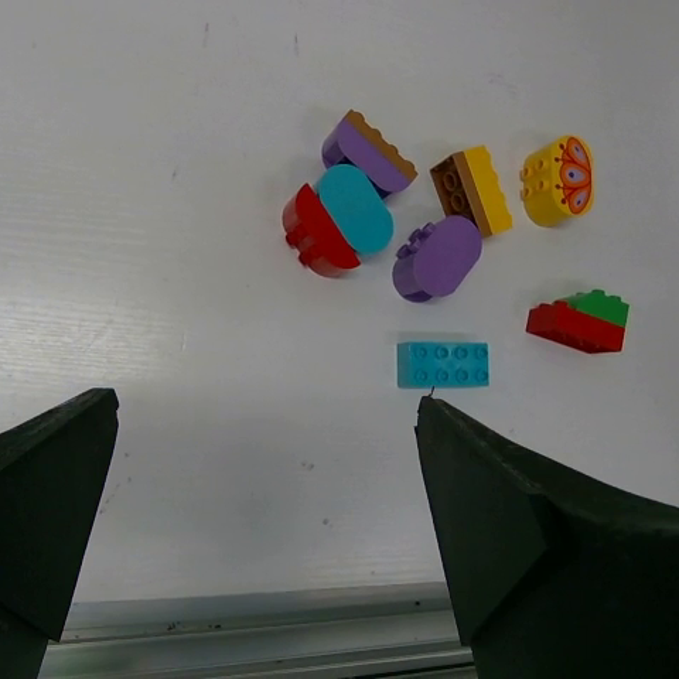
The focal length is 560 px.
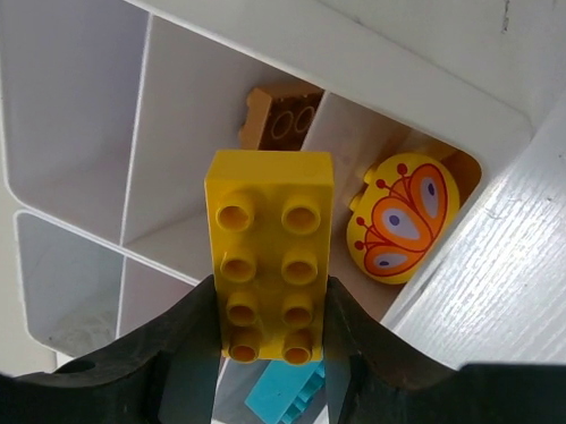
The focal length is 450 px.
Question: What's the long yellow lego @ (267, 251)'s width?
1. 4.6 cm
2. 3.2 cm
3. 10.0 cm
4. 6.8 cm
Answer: 2

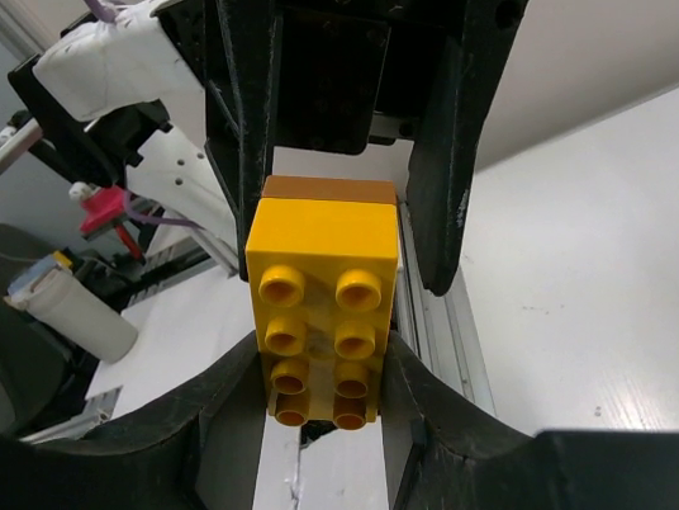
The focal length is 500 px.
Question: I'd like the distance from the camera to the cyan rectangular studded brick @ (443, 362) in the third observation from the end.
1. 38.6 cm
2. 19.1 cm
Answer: 1

